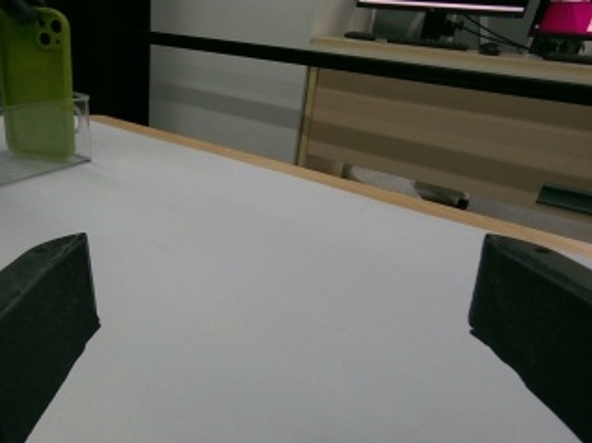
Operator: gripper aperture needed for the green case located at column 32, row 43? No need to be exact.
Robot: approx. 8 centimeters
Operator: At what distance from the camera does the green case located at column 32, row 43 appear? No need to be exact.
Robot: approx. 41 centimeters
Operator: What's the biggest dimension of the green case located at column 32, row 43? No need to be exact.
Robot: approx. 13 centimeters
